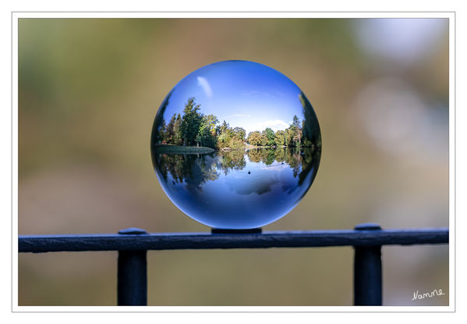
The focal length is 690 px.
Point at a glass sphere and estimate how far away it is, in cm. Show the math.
Pixel: (236, 145)
Edge pixels: (152, 150), (320, 139)
Size in pixels = sqrt((320 - 152)^2 + (150 - 139)^2) = 168 px
True size ≈ 8.0 cm
Depth = focal length * true size / size in pixels = 690 * 8.0 / 168 = 32.9 cm
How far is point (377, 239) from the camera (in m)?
0.355
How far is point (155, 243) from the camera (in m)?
0.345
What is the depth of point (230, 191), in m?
0.324
